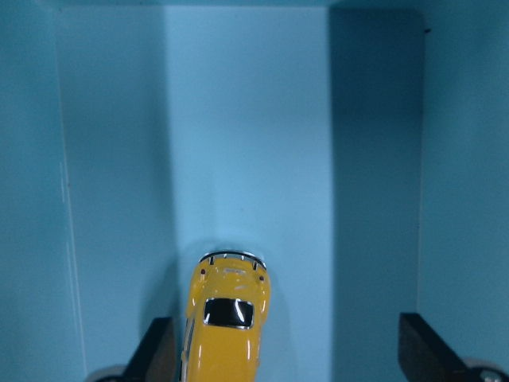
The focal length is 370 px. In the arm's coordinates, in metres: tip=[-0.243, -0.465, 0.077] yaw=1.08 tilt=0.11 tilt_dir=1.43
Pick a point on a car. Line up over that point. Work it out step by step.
Car: at (227, 309)
Going straight down, the gripper lands at: (266, 285)
Error right in the picture ≈ -0.024 m
Error up in the picture ≈ -0.007 m
Picture right, in the arm's axes = (cos(yaw), sin(yaw)) = (cos(1.08), sin(1.08)) = (0.471, 0.882)
Picture up, in the arm's axes = (-sin(yaw), cos(yaw)) = (-0.882, 0.471)
Move = error right * picture right + error up * picture up = -0.024 * (0.471, 0.882) + (-0.007) * (-0.882, 0.471) = (-0.005, -0.024) m
New position = tip + move = (-0.243, -0.465) + (-0.005, -0.024) = (-0.248, -0.489) m
Length of the move = sqrt((-0.005)^2 + (-0.024)^2) = 0.025 m
Lined up before moving (within 0.02 m)? 0.025 >= 0.02, so no
